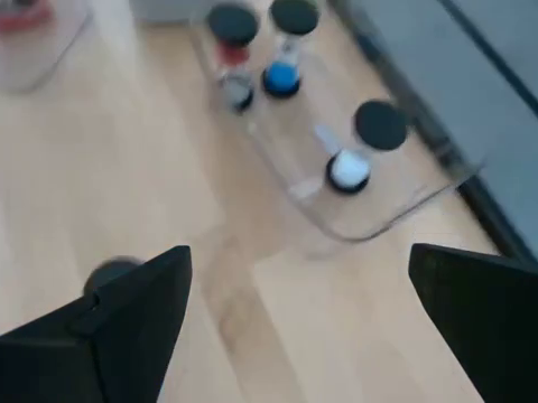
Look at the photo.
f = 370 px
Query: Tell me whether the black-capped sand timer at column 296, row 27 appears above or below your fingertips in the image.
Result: above
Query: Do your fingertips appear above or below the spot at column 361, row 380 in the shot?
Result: above
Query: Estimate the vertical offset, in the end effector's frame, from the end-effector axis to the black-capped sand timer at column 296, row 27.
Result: 86mm up
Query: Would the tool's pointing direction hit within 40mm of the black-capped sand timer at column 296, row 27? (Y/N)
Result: N
